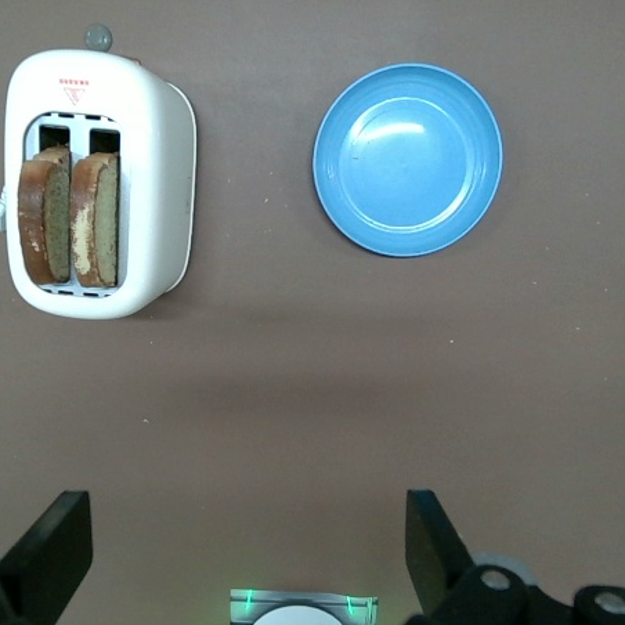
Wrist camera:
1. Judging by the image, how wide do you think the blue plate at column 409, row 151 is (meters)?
0.196 meters
